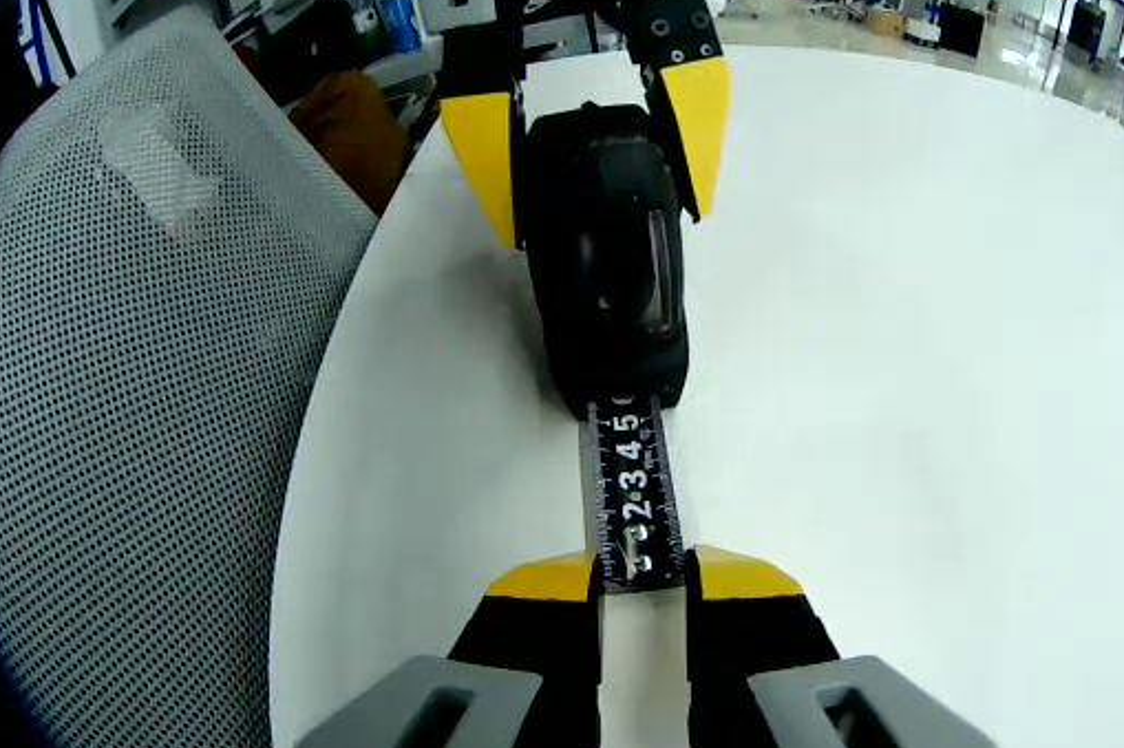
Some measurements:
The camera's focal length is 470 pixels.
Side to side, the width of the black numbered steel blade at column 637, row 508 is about 23 millimeters.
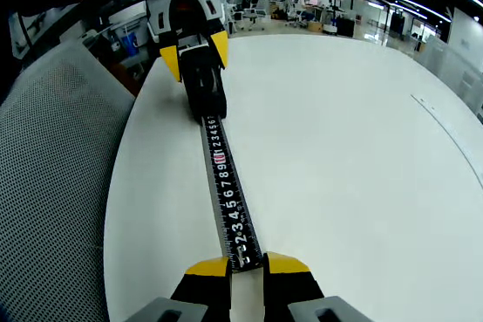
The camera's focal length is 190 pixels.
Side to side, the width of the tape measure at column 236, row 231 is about 25 millimeters.
